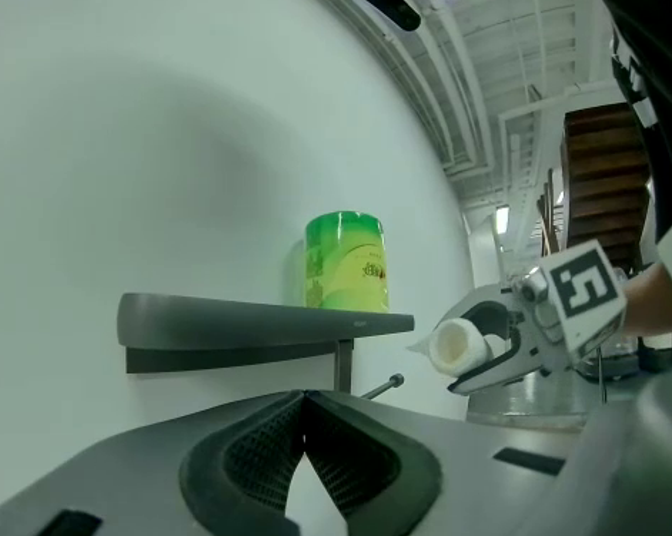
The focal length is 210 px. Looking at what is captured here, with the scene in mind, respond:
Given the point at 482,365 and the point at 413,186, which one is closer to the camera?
the point at 482,365

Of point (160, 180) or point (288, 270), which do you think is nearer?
point (160, 180)

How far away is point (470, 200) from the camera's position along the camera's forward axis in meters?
3.087

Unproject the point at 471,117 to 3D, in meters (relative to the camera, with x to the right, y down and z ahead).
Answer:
(1.162, -1.257, 1.509)

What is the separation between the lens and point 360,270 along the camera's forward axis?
0.666 feet

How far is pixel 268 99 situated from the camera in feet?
0.862

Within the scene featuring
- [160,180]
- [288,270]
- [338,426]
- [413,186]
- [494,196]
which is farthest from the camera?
[494,196]

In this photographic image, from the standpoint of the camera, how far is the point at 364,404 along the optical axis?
88mm

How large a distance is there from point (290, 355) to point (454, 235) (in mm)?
1706

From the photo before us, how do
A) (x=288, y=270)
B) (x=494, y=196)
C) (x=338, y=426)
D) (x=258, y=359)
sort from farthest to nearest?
(x=494, y=196)
(x=288, y=270)
(x=258, y=359)
(x=338, y=426)

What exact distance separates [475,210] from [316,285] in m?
3.881

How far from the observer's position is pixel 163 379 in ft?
0.387

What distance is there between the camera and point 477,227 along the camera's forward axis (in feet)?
11.113

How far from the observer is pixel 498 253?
2519mm

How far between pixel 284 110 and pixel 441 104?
1996mm

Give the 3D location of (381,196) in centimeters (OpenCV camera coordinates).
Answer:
(10.9, -17.0, 50.3)

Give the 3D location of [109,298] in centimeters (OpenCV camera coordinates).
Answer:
(-15.6, 1.9, 10.0)

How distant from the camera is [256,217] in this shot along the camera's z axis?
21.5cm

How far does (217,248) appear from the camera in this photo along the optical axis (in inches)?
6.92

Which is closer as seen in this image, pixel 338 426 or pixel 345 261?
pixel 338 426

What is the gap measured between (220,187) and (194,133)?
0.065 metres

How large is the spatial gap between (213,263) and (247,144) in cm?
15.0

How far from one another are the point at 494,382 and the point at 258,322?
22.2 centimetres
